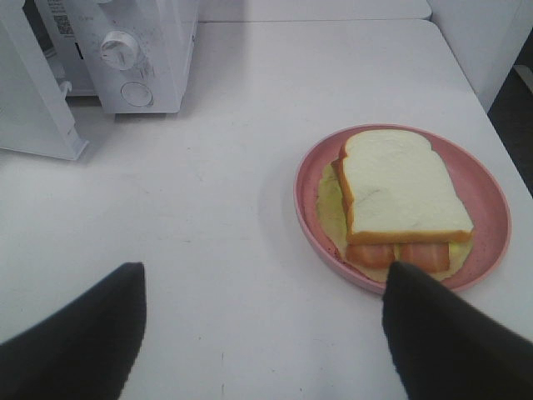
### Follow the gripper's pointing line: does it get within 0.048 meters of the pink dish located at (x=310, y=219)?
no

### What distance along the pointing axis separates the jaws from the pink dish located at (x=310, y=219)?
about 27.4 centimeters

